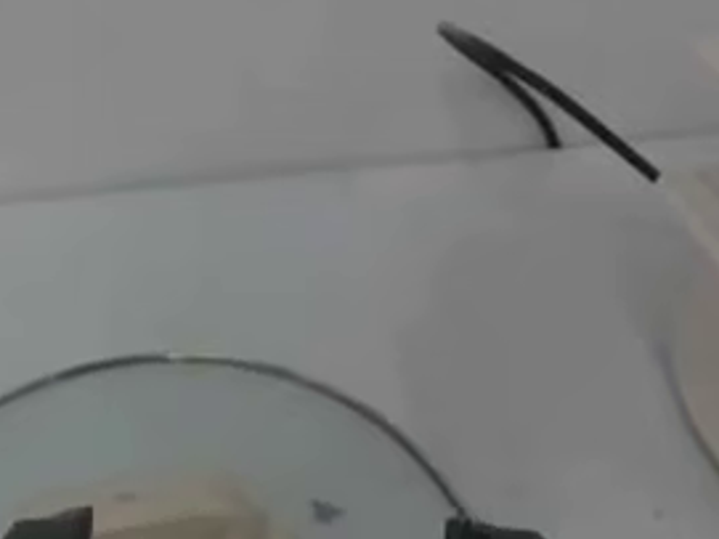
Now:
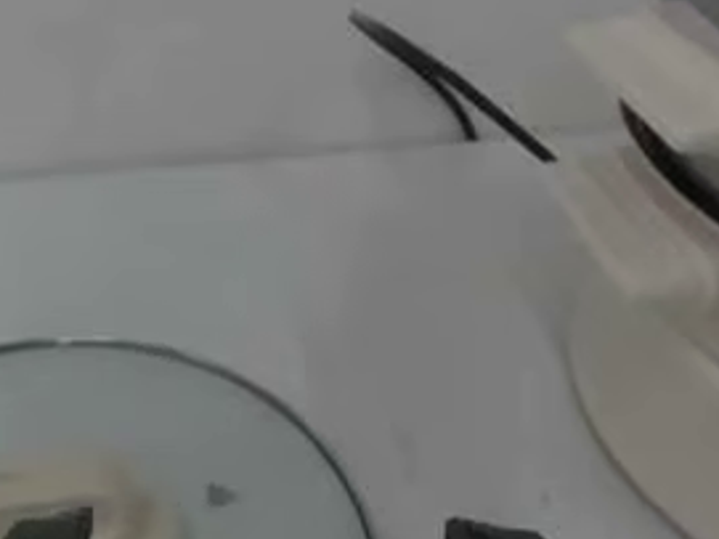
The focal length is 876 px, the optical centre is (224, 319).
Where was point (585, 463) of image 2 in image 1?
[698, 479]
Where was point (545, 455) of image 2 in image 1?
[656, 471]
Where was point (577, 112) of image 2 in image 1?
[672, 120]
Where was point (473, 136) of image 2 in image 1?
[556, 143]
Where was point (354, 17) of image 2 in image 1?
[443, 29]
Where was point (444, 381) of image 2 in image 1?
[546, 395]
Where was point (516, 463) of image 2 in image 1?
[626, 479]
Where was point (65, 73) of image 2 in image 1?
[152, 91]
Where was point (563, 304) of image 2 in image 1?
[665, 315]
